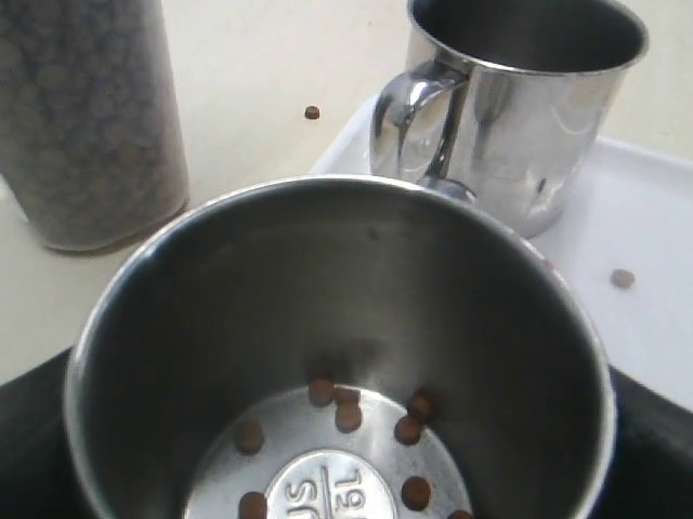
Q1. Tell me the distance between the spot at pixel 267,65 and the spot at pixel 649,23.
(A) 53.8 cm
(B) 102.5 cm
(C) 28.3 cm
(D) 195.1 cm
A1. C

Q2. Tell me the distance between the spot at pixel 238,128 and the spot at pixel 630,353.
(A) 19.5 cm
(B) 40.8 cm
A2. A

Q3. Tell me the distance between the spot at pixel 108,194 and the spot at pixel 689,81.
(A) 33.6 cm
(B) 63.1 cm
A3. A

